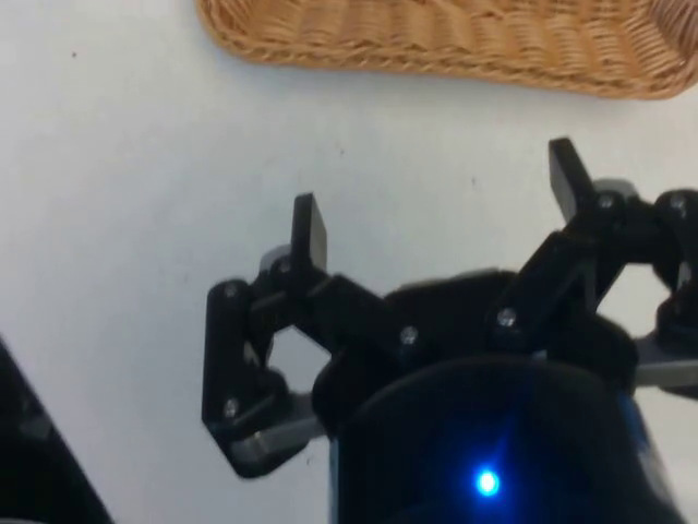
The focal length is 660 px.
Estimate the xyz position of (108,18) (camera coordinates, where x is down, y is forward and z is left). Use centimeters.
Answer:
(-16.6, 43.4, 15.7)

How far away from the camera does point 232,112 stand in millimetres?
460

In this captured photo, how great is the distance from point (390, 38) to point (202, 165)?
6.87 inches

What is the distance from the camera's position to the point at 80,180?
49.5 centimetres

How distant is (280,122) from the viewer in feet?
1.514

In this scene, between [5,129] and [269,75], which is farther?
[5,129]

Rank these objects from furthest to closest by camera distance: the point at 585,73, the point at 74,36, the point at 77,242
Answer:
the point at 77,242 > the point at 74,36 > the point at 585,73

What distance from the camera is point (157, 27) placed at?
1.427 ft

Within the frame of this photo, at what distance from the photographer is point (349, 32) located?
38.7cm

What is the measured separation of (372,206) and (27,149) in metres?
0.253

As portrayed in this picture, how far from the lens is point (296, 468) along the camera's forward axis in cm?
63.4

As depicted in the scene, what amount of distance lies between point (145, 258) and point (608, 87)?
0.354 meters

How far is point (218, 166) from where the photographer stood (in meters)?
0.482

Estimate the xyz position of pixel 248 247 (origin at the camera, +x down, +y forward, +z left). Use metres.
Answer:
(-0.020, 0.515, 0.080)

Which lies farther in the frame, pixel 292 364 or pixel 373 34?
pixel 292 364

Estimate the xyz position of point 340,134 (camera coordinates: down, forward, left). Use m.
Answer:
(-0.097, 0.463, 0.007)

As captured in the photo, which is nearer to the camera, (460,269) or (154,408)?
(460,269)

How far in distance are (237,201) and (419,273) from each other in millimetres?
149

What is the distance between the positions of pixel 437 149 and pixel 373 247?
0.297 feet

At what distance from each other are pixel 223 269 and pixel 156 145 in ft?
0.353

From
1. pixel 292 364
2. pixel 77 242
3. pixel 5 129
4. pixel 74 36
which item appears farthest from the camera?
pixel 292 364

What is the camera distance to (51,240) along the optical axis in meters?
0.524

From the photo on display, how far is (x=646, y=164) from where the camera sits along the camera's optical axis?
1.498 feet
